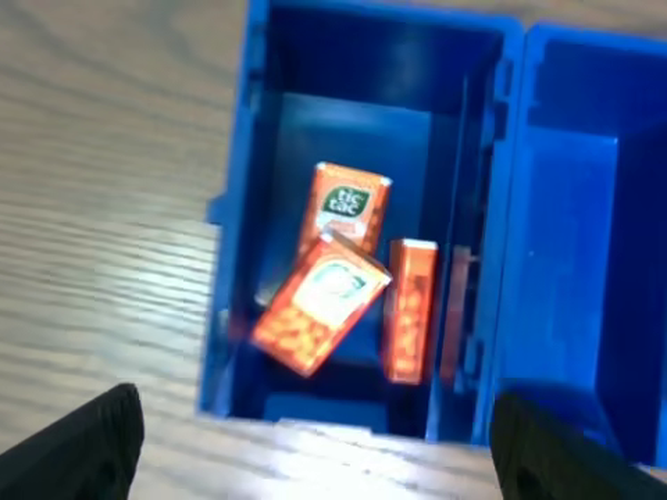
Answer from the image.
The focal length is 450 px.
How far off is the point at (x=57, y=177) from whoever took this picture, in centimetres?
22.7 centimetres
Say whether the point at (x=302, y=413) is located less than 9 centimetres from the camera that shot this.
No
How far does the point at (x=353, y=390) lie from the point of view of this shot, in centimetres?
22.1 centimetres
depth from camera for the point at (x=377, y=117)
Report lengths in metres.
0.240 metres
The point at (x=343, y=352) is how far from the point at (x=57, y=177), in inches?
6.9 inches
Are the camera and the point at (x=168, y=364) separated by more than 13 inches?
No
